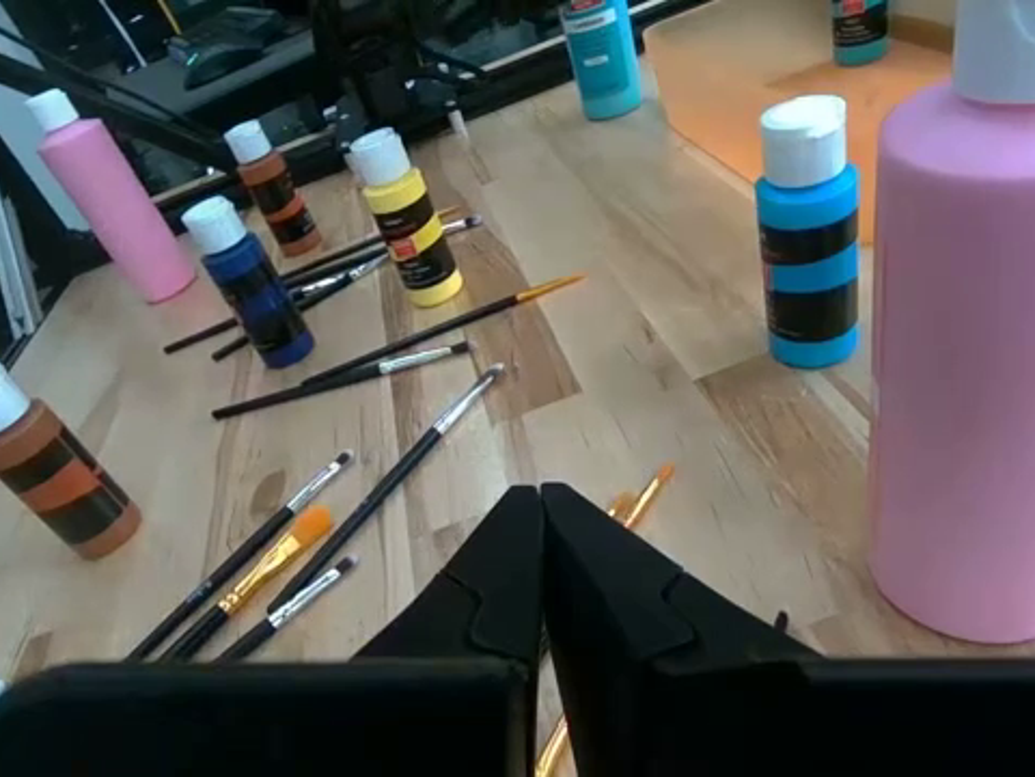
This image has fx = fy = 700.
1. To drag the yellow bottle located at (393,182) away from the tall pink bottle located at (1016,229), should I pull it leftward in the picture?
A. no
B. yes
B.
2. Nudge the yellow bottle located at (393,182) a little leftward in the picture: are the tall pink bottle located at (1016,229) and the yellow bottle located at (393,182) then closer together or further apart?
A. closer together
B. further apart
B.
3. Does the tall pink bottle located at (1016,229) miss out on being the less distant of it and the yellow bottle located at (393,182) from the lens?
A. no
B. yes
A.
